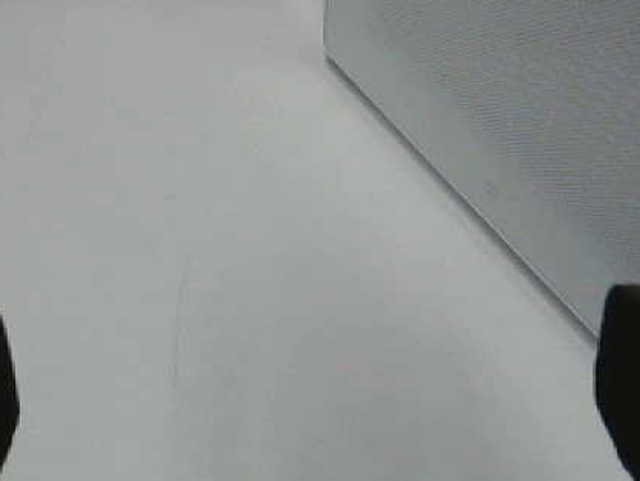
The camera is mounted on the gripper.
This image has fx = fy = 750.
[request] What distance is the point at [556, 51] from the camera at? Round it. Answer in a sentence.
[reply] The point at [556, 51] lies at roughly 13 inches from the camera.
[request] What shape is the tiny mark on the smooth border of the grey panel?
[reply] It looks like a small, roundish outline.
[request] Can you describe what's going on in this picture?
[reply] A mostly bare, pale surface fills the view, with a light grey panel covered in a fine texture at the upper right. Dark gripper fingers poke in at the left and right edges, and they aren't holding anything in view.
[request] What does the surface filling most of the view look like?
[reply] It is a plain, smooth, whitish-grey surface with a few faint marks on it.
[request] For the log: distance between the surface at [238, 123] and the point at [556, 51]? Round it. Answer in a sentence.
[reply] A straight line from the surface at [238, 123] to the point at [556, 51] would be 9 inches long.
